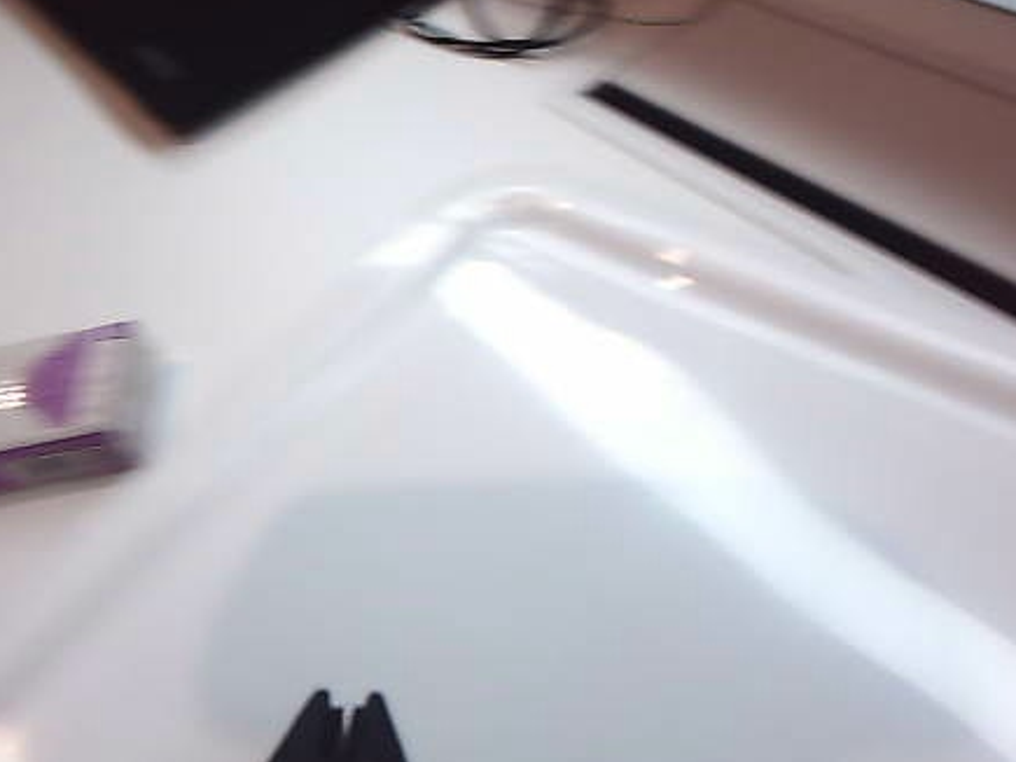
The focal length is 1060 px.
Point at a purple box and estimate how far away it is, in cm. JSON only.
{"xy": [40, 410], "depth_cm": 36.5}
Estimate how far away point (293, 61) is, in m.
0.52
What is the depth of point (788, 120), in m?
0.42
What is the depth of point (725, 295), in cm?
36.3
